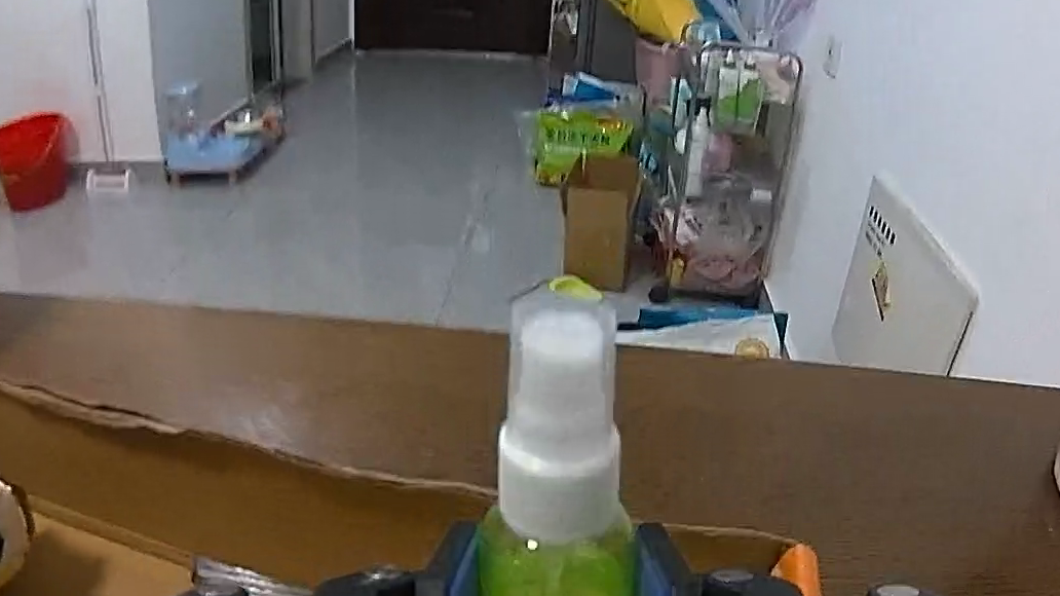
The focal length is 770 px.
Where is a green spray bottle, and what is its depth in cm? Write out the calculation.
Location: (558, 553)
Endpoints: (484, 520), (629, 520)
Apparent size = 629 - 484 = 145 px
Real size ~ 2.6 cm
Distance from the camera = focal length * real size / apparent size = 770 * 2.6 / 145 = 13.8 cm
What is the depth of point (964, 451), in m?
0.340
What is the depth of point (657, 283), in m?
1.981
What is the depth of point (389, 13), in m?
4.160
